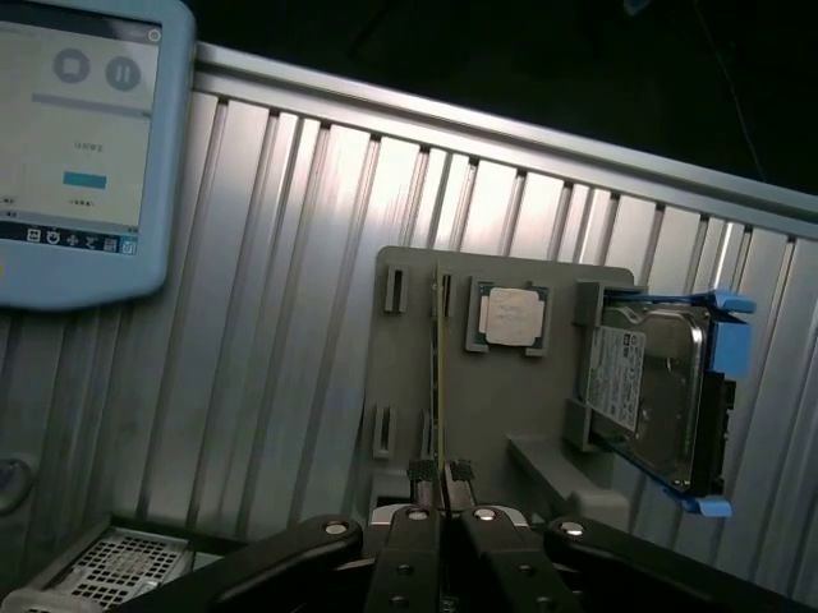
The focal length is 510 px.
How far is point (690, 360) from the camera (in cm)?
26.3
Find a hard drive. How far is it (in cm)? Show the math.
Location: (660, 405)
Edge pixels: (646, 471), (666, 305)
Size in the image = √((666 - 646)² + (471 - 305)²) = 167 px
True size ≈ 9.8 cm
Depth = focal length × true size / size in the image = 510 × 9.8 / 167 = 29.9 cm
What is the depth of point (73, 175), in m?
0.347
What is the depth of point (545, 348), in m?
0.389
